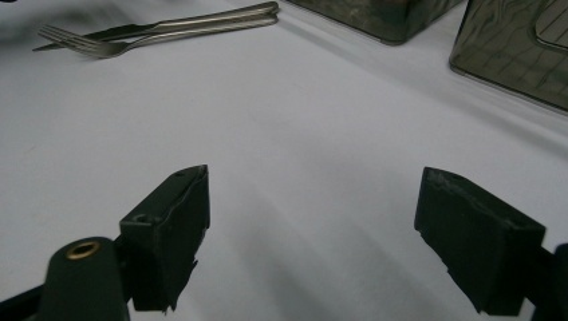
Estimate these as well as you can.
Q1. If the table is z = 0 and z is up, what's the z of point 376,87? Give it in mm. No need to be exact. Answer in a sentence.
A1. It's 0 mm up.

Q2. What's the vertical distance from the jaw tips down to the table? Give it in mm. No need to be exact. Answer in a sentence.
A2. The tips are 28 mm up.

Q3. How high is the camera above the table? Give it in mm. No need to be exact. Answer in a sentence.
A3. The camera is at 121 mm.

